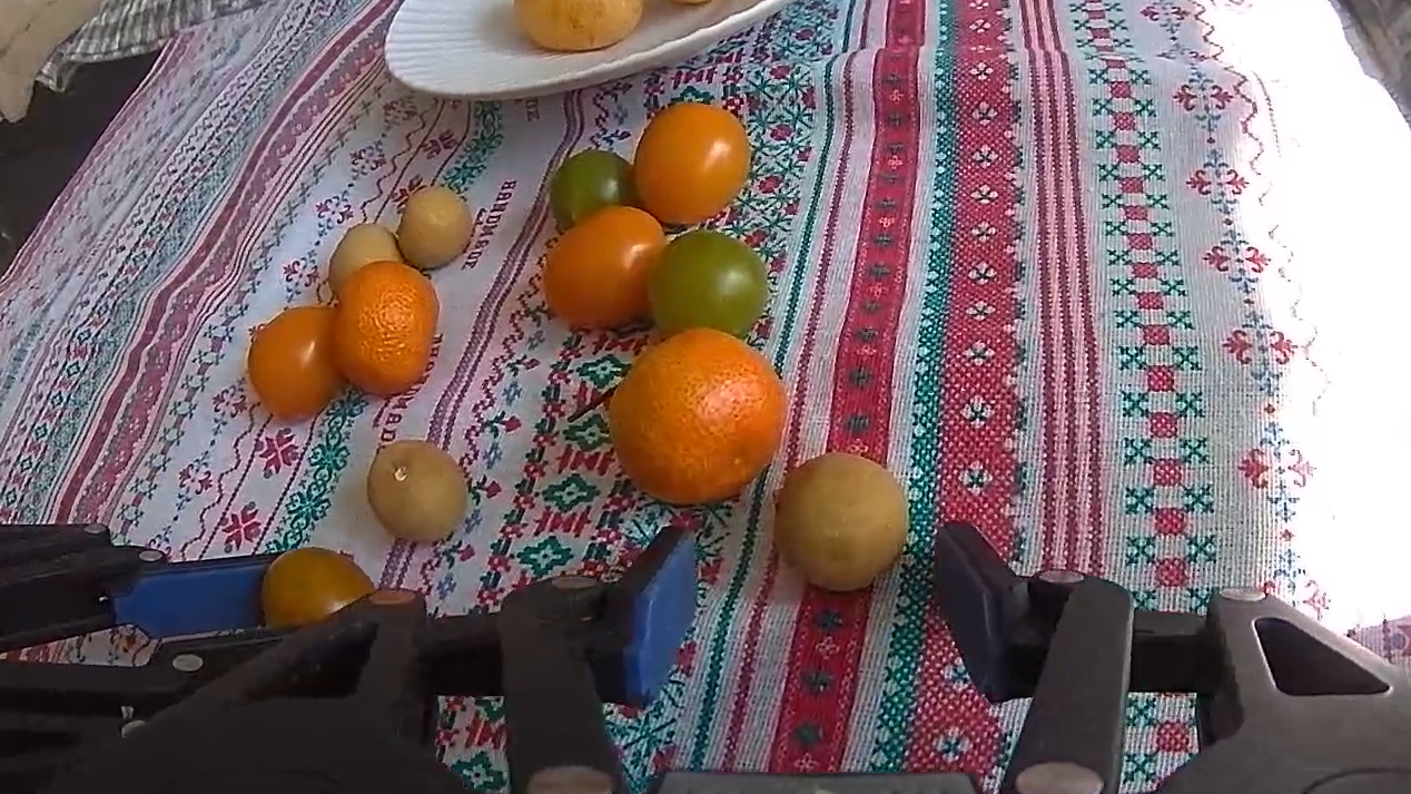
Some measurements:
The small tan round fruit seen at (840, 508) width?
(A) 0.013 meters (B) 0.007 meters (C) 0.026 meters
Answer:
(C) 0.026 meters
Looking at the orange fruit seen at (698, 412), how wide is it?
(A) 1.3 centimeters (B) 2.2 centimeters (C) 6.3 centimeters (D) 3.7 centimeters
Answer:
(D) 3.7 centimeters
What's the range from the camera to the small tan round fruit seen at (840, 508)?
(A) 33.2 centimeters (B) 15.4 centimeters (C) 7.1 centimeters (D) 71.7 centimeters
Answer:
(B) 15.4 centimeters
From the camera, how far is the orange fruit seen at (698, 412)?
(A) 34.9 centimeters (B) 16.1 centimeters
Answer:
(B) 16.1 centimeters
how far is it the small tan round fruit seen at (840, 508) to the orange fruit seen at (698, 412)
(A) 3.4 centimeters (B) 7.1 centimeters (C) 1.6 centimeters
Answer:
(A) 3.4 centimeters
